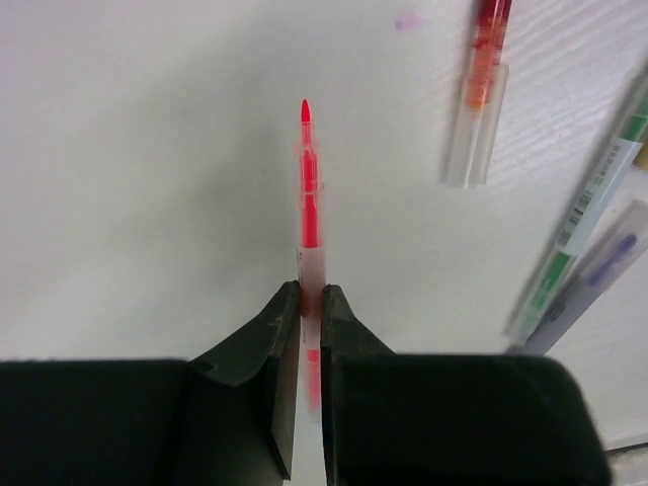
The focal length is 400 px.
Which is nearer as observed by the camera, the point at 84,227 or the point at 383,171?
the point at 383,171

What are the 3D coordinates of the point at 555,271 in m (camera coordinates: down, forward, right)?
(0.011, 0.173, 0.101)

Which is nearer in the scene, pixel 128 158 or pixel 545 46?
pixel 545 46

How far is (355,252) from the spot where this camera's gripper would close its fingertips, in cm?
3.8

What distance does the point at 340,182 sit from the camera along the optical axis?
16.4 centimetres

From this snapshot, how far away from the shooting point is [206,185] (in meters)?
0.170

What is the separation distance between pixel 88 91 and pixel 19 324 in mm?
151

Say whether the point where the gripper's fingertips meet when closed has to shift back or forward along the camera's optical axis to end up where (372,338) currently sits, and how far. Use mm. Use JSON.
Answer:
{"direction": "back", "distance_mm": 59}

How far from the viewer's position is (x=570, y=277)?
17.4 centimetres

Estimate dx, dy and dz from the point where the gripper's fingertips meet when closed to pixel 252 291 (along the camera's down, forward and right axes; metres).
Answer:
(0.005, 0.047, -0.031)

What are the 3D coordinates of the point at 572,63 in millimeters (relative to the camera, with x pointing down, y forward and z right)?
(-63, 134, 84)

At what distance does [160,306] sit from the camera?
20.7cm

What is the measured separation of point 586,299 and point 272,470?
160mm

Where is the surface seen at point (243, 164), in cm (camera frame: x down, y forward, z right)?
(-3.5, 16.4, -3.4)

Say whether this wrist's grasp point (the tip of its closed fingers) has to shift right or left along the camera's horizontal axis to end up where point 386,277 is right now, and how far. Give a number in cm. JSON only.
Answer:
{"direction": "right", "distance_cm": 3.4}

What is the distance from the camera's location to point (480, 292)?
0.605 feet

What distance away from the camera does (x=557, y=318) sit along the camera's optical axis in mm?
182

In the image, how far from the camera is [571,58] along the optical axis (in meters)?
0.133

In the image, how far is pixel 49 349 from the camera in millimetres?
233

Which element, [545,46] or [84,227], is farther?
[84,227]

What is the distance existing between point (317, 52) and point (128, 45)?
0.070 m

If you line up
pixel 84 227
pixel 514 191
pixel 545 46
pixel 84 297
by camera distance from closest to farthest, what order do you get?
1. pixel 545 46
2. pixel 514 191
3. pixel 84 227
4. pixel 84 297

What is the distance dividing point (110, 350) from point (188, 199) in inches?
4.59

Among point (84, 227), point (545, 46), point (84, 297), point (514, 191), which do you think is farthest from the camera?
point (84, 297)

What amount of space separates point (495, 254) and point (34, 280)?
0.759 ft

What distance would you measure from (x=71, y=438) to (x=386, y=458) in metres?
0.025

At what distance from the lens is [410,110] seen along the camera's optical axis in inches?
5.79
